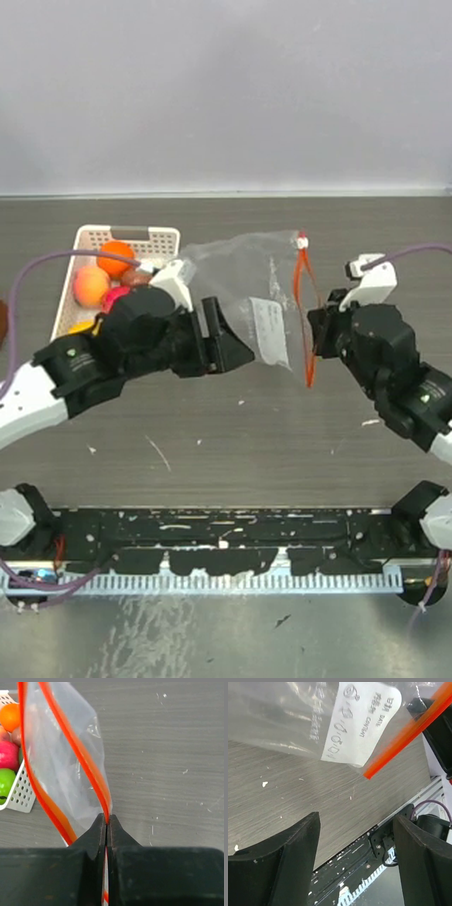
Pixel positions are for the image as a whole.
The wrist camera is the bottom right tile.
If I wanted my jaws lined up with the white label @ (359, 725), how far would I slide sideways? Use a full sentence.
The off-center distance of the white label @ (359, 725) from the gripper centerline is 0.002 m to the right.
Along the direction of approach, how far does the white label @ (359, 725) lie ahead of the tips? Use a full sentence.
To be level with the white label @ (359, 725), the gripper must still advance 0.075 m.
